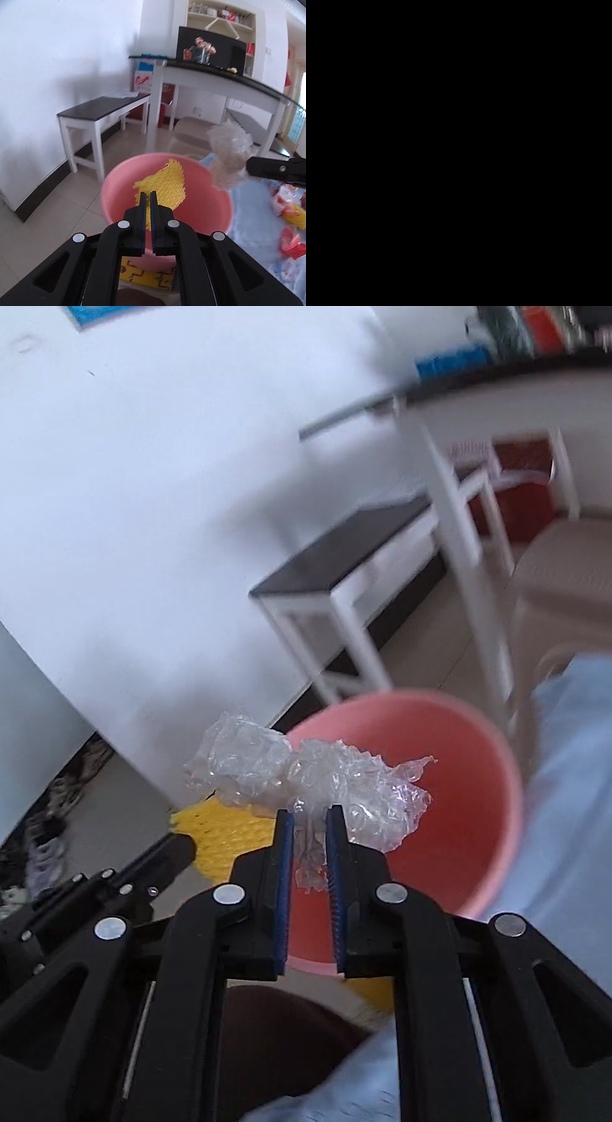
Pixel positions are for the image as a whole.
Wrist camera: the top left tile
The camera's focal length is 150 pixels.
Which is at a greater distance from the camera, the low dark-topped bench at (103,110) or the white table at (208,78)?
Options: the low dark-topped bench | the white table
the low dark-topped bench
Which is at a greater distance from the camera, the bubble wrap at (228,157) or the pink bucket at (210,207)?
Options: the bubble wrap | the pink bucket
the pink bucket
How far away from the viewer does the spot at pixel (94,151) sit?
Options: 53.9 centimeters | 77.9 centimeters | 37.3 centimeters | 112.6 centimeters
77.9 centimeters
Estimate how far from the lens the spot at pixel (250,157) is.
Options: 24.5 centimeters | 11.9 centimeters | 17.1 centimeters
11.9 centimeters
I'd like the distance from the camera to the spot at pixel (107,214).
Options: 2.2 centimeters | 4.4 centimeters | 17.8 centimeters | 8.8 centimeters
17.8 centimeters
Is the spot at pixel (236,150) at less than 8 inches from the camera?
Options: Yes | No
Yes
